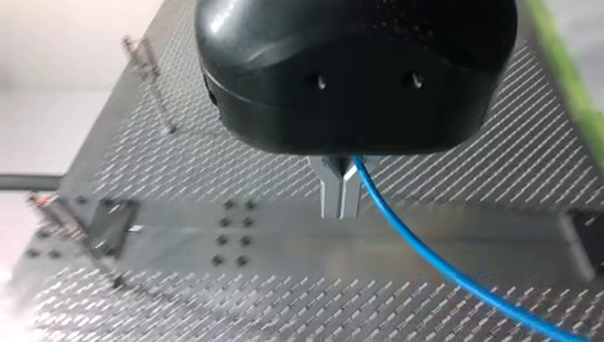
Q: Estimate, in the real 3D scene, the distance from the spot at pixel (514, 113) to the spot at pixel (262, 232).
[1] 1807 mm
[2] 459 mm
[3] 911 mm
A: 2
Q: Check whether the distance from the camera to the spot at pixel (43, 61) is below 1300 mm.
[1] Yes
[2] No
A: 2
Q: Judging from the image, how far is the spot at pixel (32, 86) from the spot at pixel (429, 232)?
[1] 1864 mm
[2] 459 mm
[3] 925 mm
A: 1
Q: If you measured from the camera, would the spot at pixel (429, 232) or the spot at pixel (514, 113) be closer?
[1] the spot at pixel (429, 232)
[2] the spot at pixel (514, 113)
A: 1
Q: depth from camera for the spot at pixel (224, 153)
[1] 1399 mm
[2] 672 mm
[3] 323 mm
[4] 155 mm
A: 2
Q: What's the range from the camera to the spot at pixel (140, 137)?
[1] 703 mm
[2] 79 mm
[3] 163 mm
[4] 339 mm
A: 1
